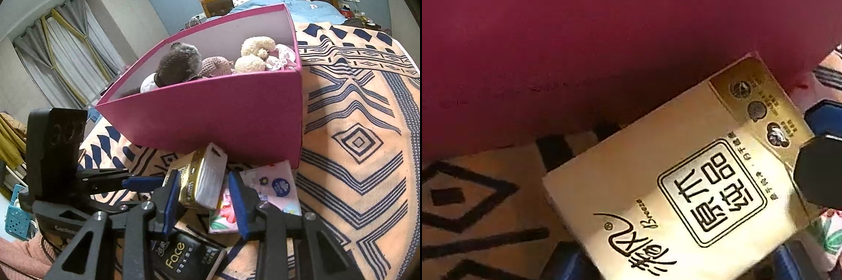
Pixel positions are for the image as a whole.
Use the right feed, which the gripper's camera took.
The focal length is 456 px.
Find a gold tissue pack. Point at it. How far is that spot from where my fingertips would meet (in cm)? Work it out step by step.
Where the fingertips would meet: at (682, 256), depth ≈ 13.1 cm
Gold tissue pack: at (681, 200), depth ≈ 11.6 cm
Ahead = object depth − fingertip depth = 11.6 − 13.1 = -1.5 cm
Right of the fingertips ≈ 0.0 cm
Down from the fingertips ≈ -1.9 cm
Straight-line distance = √(ahead² + right² + down²) = √((-1.5)² + 0.0² + (-1.9)²) = 2.4 cm
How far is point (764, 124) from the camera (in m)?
0.124
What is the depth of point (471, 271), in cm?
11.2
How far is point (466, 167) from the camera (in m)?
0.127
